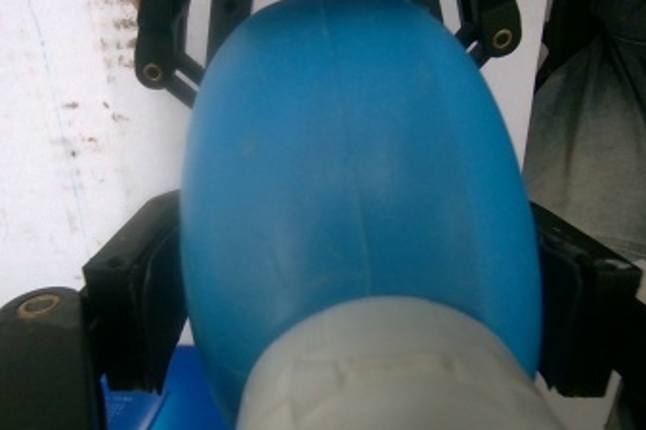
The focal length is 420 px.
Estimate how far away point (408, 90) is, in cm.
6.8
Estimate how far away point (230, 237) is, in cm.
6.6
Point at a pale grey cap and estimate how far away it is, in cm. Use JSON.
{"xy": [388, 373], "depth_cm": 4.9}
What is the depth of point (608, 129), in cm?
38.4
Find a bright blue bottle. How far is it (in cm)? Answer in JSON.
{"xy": [350, 172], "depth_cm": 6.4}
